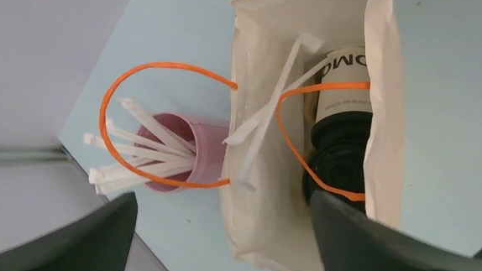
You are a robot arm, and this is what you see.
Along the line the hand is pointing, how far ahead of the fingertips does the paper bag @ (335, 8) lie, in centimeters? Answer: approximately 17.9 cm
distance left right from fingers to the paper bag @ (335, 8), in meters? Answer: right: 0.091 m
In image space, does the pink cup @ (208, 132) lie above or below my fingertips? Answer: above
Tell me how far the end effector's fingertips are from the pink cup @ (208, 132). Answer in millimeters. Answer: approximately 284 mm
